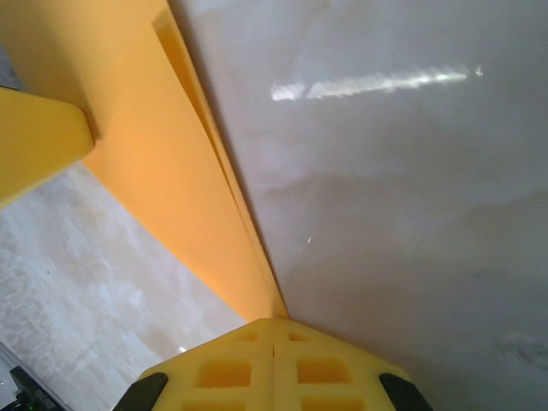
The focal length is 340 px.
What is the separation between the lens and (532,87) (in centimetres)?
4.4

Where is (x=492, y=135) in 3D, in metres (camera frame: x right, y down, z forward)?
(0.032, -0.011, 0.049)

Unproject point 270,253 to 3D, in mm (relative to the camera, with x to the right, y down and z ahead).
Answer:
(-1, 11, 84)

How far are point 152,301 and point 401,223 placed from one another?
10.5 cm

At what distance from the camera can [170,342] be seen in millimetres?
136

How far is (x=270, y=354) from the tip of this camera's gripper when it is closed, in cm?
2.4

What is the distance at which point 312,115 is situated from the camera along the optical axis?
6.4cm

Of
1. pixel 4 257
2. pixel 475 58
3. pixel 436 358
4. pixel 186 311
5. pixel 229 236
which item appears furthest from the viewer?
pixel 4 257

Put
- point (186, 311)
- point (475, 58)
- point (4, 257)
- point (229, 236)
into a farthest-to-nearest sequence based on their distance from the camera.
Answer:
point (4, 257) → point (186, 311) → point (229, 236) → point (475, 58)

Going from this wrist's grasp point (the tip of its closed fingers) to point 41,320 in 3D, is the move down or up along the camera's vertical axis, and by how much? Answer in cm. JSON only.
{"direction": "down", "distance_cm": 5.0}

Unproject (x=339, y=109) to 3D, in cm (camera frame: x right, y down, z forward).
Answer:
(1.2, -1.8, 6.0)

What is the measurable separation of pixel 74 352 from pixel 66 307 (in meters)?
0.049

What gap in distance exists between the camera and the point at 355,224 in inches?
2.64

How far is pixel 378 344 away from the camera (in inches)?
2.95

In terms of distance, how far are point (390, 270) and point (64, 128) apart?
9.7 cm

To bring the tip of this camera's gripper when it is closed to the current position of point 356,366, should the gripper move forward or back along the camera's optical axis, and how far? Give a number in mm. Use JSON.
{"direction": "back", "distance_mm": 27}

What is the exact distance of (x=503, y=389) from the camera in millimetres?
62

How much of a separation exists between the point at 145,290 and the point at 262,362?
81mm

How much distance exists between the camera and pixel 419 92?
52 mm

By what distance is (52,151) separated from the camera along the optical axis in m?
0.094

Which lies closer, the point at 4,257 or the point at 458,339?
the point at 458,339

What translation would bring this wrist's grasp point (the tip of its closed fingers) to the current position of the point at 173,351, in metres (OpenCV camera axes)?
(-0.042, 0.023, 0.044)

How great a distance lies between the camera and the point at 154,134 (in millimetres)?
92

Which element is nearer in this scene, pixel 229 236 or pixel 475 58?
pixel 475 58

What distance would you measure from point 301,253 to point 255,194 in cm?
1.7

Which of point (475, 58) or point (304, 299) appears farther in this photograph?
point (304, 299)

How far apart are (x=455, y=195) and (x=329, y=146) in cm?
2.3
